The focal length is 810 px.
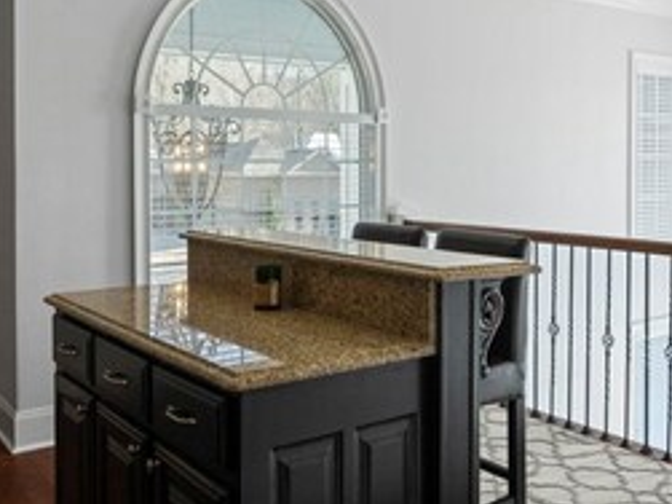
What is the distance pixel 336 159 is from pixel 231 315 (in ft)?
9.34

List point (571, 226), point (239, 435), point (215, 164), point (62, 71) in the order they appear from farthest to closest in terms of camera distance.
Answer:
1. point (571, 226)
2. point (215, 164)
3. point (62, 71)
4. point (239, 435)

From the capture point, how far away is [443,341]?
2.05m

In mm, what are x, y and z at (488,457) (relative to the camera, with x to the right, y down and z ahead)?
(685, 929, 3933)

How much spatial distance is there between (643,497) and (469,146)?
2.86 metres

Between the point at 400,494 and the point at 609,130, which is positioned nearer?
the point at 400,494

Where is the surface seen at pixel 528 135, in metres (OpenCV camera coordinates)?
(1.42, -0.90, 6.21)

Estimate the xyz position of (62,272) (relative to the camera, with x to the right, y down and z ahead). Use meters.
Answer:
(-1.36, 0.09, 3.92)

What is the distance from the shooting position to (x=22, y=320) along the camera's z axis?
3799 millimetres

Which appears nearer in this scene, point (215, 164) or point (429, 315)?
point (429, 315)

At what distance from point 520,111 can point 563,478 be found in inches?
124

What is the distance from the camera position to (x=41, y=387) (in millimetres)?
3890

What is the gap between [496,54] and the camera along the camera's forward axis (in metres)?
5.94

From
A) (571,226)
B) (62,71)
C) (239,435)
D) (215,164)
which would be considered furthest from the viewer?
(571,226)

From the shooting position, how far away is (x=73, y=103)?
12.7ft

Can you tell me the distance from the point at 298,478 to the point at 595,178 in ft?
17.9

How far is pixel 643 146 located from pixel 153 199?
466 centimetres

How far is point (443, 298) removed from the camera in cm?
203

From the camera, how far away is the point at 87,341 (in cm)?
238

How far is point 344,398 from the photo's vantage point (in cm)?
191

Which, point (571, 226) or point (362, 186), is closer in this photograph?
point (362, 186)

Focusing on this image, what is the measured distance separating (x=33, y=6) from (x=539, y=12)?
3.96m

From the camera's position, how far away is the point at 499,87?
235 inches
